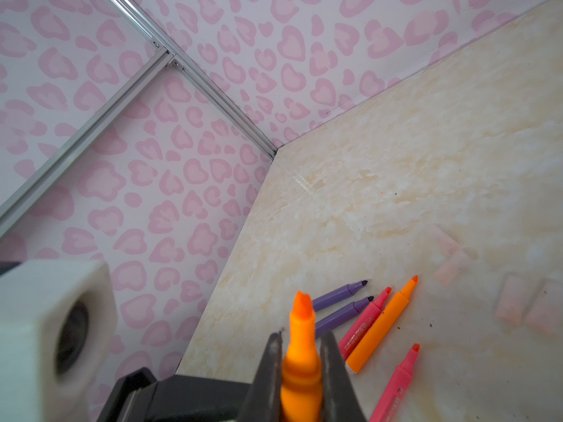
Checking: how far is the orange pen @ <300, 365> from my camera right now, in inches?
The camera is 2.8 inches from the orange pen @ <300, 365>.

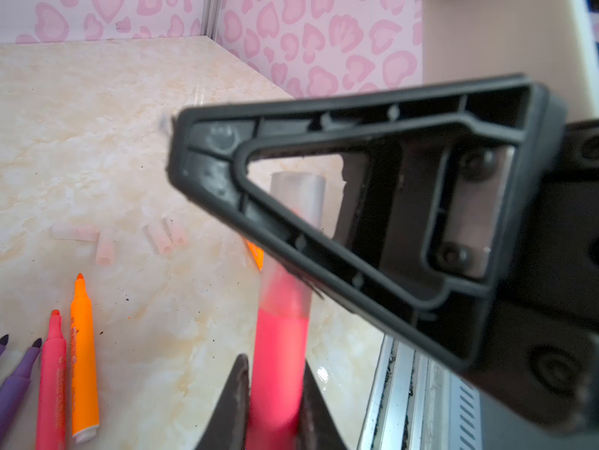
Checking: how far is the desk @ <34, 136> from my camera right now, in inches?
The camera is 10.9 inches from the desk @ <34, 136>.

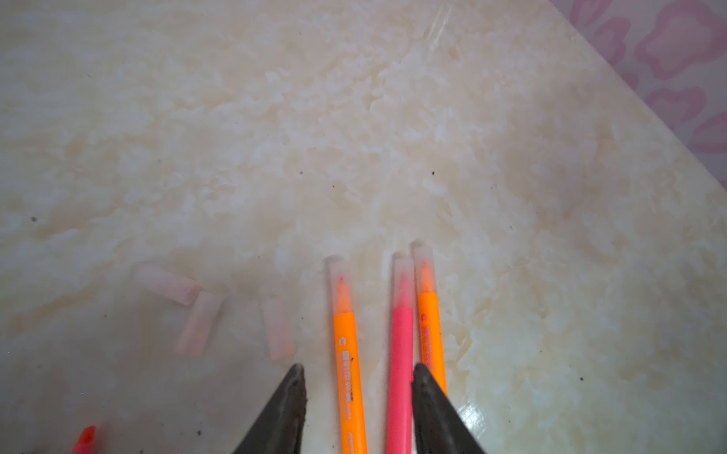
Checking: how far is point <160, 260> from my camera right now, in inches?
The camera is 7.2 inches from point <160, 260>.

